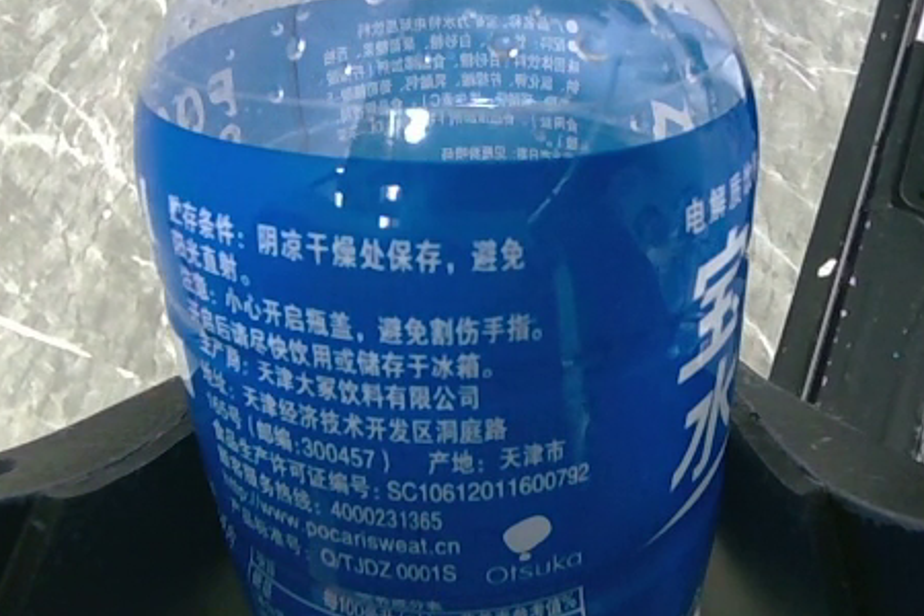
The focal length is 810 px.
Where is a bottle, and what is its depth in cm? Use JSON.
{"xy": [448, 111], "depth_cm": 5.9}
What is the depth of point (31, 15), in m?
0.445
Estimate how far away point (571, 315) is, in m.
0.061
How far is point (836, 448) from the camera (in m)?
0.082
